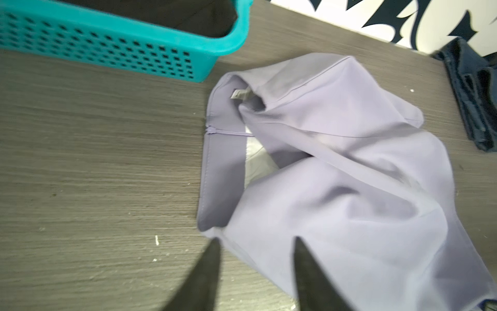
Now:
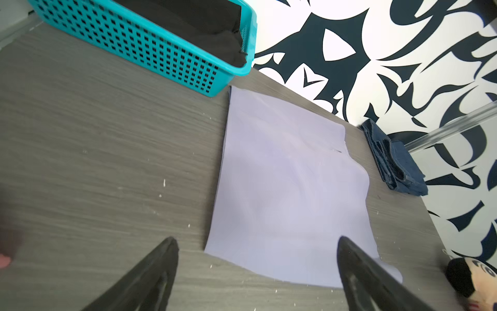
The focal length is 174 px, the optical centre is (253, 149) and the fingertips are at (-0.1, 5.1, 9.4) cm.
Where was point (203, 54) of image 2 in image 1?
[160, 37]
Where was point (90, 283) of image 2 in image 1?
out of view
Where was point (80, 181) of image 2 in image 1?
[47, 272]
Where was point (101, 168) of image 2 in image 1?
[70, 245]
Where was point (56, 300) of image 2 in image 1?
out of view
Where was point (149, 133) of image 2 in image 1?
[121, 172]
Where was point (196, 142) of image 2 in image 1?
[190, 165]
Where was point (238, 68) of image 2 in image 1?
[223, 38]
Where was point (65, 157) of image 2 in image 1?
[19, 245]
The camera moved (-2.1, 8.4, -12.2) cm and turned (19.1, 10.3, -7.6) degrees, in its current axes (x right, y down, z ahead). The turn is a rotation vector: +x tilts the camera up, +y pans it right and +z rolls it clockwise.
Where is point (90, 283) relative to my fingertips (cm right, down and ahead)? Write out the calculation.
Match in image 1: out of view, so can't triangulate
Depth ≈ 17.5 cm
Right of the camera ≈ -16.4 cm
Down from the camera ≈ 12.6 cm
Offset = (right, down, depth) - fingertips = (-16.4, 12.6, 17.5) - (-0.1, 5.1, 9.4) = (-16.3, 7.5, 8.1) cm
Would closing now pinch that exact spot? no
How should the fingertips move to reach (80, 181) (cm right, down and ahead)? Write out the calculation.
Match in image 1: (47, 272)
Lens distortion: small
Without the rotation = (47, 272) rotated by (-19.1, -10.3, 7.6) degrees = (-232, 417)
Shift in x = -232 - 80 = -312 px
Pixels from centre = -232 - 253 = -485 px
Depth = (focal length × move right - pixels from centre × move ahead) / shift = (174 × (-2.1) - (-485) × (-12.2)) / (-312) = (-365.4 - 5917) / (-312) = -6282.4 / (-312) = 20.1 cm
Right of the camera ≈ -20.1 cm
Down from the camera ≈ 3.5 cm
Offset = (right, down, depth) - fingertips = (-20.1, 3.5, 20.1) - (-0.1, 5.1, 9.4) = (-20.0, -1.6, 10.7) cm
Would closing now pinch that exact spot? no
